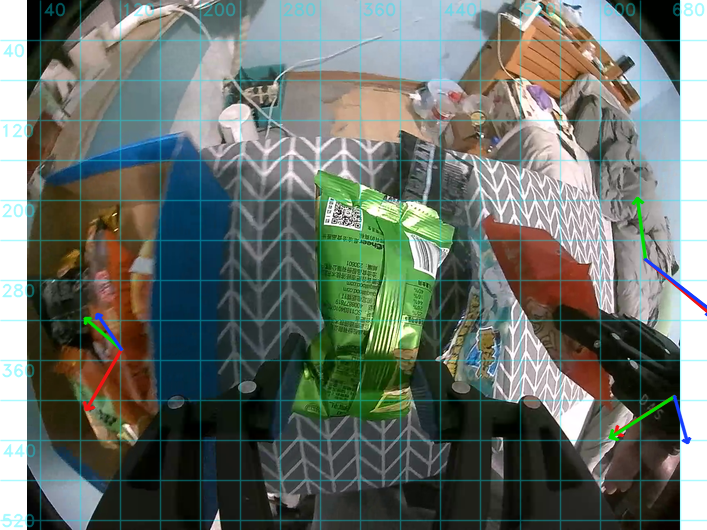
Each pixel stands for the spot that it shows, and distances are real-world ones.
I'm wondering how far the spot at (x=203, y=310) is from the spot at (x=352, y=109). roughly 123.2 cm
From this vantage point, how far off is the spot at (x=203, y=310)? roughly 17.6 cm
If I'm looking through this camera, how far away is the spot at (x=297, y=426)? roughly 20.7 cm
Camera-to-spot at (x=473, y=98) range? roughly 83.5 cm
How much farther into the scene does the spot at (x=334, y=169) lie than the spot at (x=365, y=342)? roughly 14.4 cm
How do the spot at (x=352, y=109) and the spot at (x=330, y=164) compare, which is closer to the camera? the spot at (x=330, y=164)
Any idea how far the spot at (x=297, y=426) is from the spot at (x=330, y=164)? roughly 26.6 cm
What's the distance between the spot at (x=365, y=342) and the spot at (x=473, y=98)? roughly 124.5 cm
